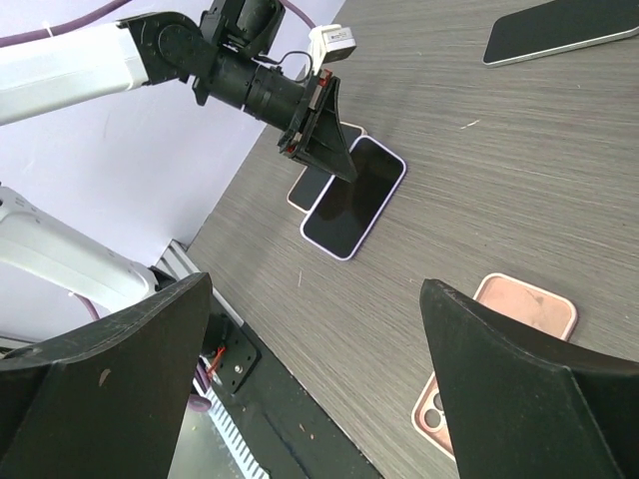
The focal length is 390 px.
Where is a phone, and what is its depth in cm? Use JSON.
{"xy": [346, 210], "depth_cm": 52.2}
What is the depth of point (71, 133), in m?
0.65
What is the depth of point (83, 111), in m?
0.65
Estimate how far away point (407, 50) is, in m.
0.59
